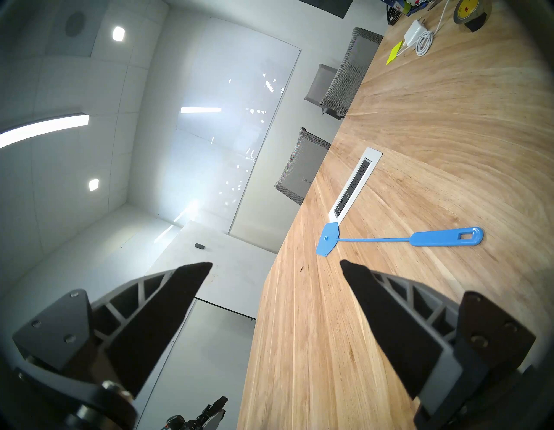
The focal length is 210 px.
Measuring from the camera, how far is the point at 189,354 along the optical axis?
73.63 inches

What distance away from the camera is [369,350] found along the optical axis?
28.6 cm

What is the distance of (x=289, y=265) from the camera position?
0.92 meters

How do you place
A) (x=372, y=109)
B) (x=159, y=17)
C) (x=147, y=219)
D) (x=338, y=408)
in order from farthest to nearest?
(x=147, y=219)
(x=159, y=17)
(x=372, y=109)
(x=338, y=408)

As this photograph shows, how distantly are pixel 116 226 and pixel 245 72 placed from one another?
2.74 metres

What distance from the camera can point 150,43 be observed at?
7.357 ft

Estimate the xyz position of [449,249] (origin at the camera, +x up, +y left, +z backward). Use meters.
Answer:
(-0.049, -0.214, -0.229)

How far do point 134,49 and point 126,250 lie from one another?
8.135 feet

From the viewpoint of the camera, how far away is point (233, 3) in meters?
1.95

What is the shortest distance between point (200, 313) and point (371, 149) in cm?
244.3

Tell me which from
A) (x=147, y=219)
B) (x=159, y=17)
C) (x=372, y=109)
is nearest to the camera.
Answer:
(x=372, y=109)

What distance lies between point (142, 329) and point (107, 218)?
3677 millimetres

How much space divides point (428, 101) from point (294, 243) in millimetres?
763

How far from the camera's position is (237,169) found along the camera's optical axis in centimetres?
296.8

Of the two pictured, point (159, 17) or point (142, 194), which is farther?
point (142, 194)

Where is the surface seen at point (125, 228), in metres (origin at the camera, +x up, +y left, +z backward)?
(-0.263, 2.161, -2.846)

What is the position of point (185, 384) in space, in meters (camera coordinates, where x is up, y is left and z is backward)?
(-1.568, 0.801, -1.622)

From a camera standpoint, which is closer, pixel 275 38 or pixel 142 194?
pixel 275 38

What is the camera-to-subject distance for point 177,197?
3.19 m

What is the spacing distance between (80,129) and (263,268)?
2762 millimetres

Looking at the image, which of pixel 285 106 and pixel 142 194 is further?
pixel 142 194

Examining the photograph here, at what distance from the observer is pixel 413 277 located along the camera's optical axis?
10.60 inches

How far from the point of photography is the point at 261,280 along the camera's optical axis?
107.11 inches
